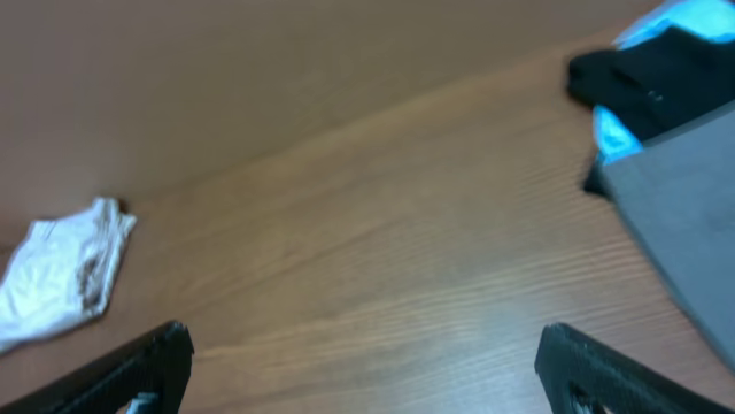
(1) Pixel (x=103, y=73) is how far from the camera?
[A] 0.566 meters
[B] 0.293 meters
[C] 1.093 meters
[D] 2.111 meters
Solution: A
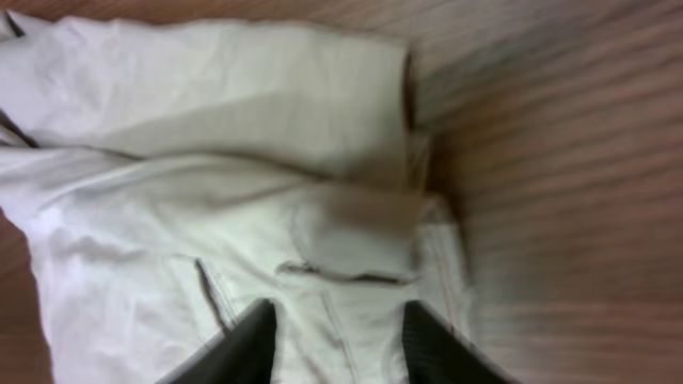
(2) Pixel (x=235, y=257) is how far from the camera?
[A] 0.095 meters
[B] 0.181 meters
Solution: B
